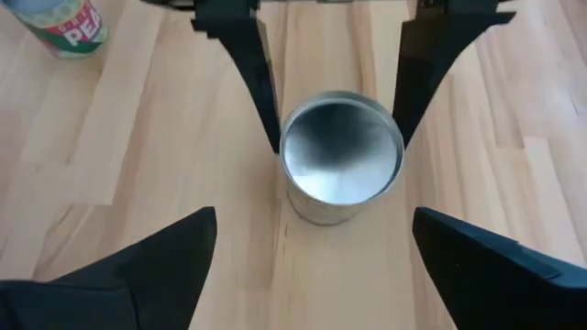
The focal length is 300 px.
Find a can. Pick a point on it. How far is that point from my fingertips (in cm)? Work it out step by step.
Where the fingertips would meet: pixel (320, 218), depth: about 10.9 cm
Can: pixel (341, 157), depth: about 16.3 cm
Ahead = object depth - fingertip depth = 16.3 - 10.9 = 5.4 cm
Right of the fingertips: about 1.7 cm
Down from the fingertips: about -2.4 cm
Distance = sqrt(ahead^2 + right^2 + down^2) = sqrt(5.4^2 + 1.7^2 + (-2.4)^2) = 6.1 cm
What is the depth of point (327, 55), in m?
0.315
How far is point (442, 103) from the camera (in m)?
0.297
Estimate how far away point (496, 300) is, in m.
0.071
